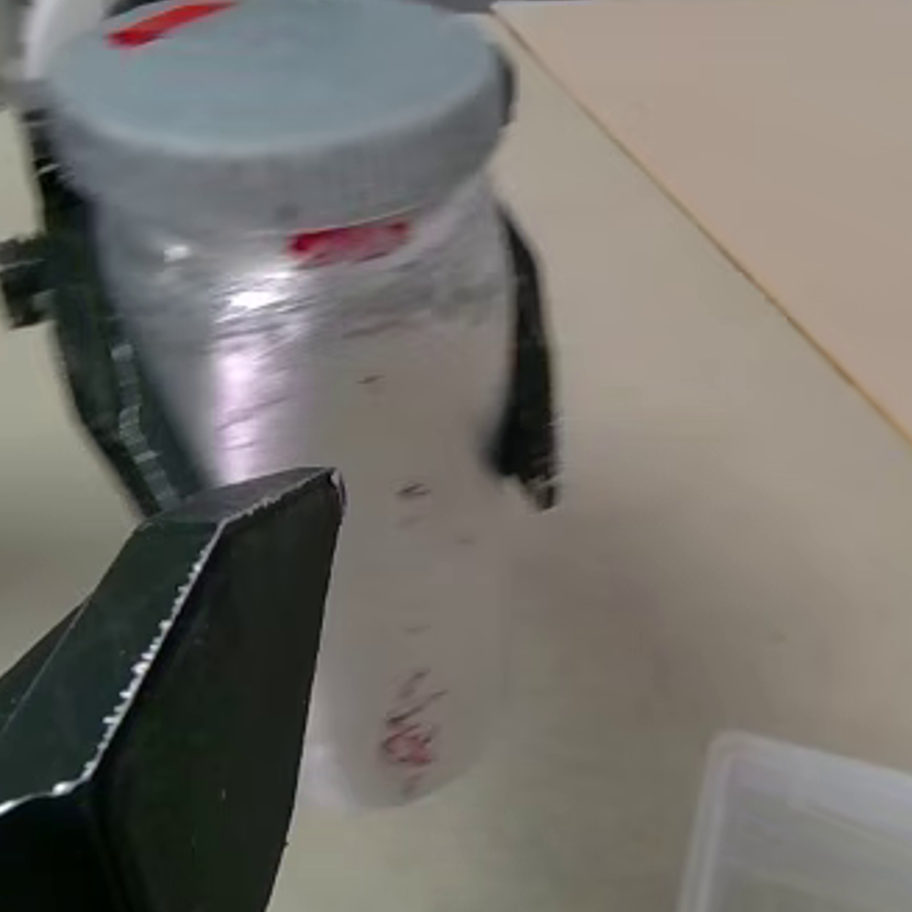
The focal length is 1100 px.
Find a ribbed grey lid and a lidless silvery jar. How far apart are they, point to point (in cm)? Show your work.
Ribbed grey lid: at (229, 107), depth: about 11.2 cm
Lidless silvery jar: at (279, 148), depth: about 10.6 cm
Offset in the image plane: about 0.9 cm
Depth offset = 11.2 - 10.6 = 0.6 cm
Straight-line distance = sqrt(offset in the image plane^2 + depth offset^2) = sqrt(0.9^2 + 0.6^2) = 1.1 cm
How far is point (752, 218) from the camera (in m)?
0.551
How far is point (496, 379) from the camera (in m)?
0.138
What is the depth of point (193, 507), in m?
0.084
